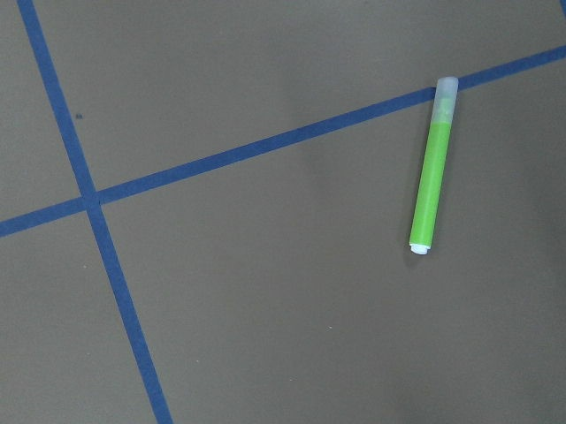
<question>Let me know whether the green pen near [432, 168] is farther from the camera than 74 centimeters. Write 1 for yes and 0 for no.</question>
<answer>0</answer>
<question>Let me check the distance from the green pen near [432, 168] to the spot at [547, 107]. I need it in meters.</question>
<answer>About 0.117 meters.</answer>
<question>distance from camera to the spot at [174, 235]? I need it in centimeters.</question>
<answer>About 29.4 centimeters.</answer>
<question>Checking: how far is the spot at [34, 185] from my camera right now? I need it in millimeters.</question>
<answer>About 285 millimeters.</answer>
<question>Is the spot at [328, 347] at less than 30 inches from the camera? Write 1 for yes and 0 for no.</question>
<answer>1</answer>
